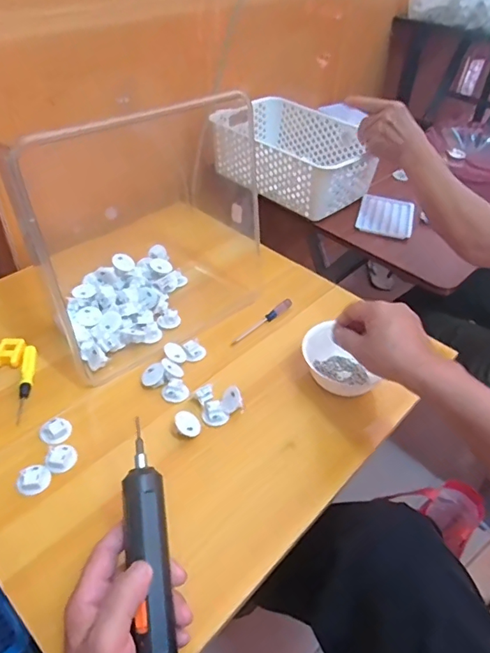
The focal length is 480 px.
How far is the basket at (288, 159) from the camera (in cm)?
94.5
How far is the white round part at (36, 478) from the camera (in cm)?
50.8
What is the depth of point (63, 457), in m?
0.525
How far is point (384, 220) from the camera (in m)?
0.887
